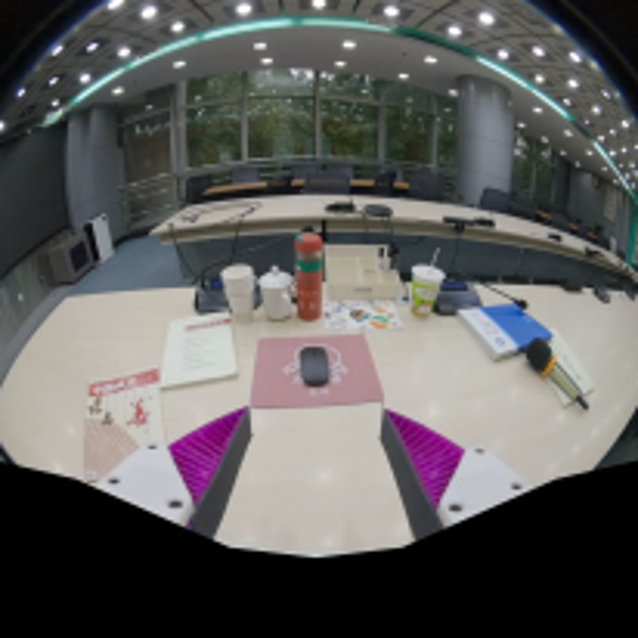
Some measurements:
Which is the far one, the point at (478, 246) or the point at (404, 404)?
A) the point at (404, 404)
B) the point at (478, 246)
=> B
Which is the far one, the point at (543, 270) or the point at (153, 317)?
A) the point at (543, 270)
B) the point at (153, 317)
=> A
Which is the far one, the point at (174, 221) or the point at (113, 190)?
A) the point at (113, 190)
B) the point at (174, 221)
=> A
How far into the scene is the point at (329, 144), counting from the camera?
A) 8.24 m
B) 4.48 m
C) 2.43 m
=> B
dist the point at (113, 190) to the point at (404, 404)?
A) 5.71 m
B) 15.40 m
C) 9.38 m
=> A
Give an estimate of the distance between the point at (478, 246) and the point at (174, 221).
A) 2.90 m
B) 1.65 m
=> A
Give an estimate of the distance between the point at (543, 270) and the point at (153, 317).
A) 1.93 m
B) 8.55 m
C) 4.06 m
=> C
